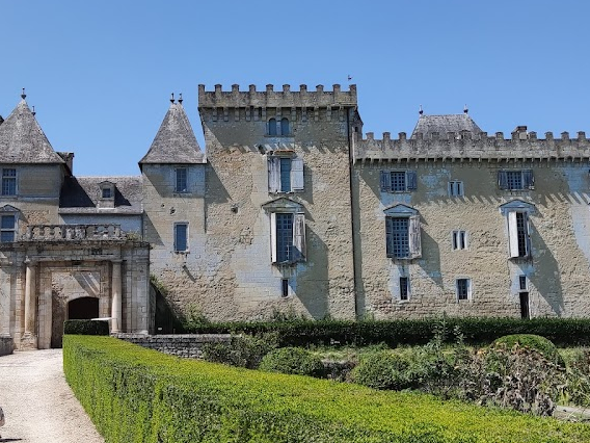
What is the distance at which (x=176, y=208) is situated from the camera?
35573mm

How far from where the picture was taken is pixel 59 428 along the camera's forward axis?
13.9 m

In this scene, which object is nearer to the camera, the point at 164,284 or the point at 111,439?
the point at 111,439

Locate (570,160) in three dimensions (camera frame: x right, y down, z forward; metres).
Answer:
(14.84, -3.26, 38.51)

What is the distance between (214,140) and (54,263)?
35.2ft

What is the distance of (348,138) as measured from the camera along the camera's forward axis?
124 feet

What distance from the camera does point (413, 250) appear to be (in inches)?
1448

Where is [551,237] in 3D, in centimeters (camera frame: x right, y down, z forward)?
(1354, 87, 3766)

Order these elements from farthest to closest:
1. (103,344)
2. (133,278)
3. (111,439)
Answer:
1. (133,278)
2. (103,344)
3. (111,439)

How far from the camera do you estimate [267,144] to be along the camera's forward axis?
3712 centimetres

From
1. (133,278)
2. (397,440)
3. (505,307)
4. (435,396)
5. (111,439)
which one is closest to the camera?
(397,440)

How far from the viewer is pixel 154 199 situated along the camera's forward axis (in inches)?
1399

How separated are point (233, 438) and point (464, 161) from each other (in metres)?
34.3

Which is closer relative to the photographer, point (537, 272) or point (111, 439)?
point (111, 439)

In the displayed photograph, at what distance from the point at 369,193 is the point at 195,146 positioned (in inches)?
376

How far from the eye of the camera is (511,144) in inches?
1505

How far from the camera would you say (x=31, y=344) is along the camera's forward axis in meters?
30.3

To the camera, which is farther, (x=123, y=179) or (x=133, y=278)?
(x=123, y=179)

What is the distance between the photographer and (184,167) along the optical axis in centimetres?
3603

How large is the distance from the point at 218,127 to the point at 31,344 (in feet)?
47.3

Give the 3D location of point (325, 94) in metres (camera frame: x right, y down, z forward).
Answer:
(1.61, -6.78, 37.71)

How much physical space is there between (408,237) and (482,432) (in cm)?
3266

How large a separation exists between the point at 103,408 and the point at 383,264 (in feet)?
84.2
